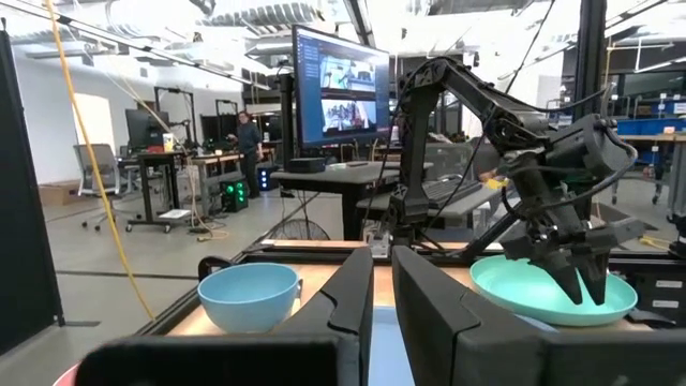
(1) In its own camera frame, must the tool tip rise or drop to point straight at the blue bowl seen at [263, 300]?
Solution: Down
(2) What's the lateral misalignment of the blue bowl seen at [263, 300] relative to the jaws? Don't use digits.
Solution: Left thirteen centimetres
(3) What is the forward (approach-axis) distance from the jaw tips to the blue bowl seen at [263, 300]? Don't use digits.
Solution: Thirty centimetres
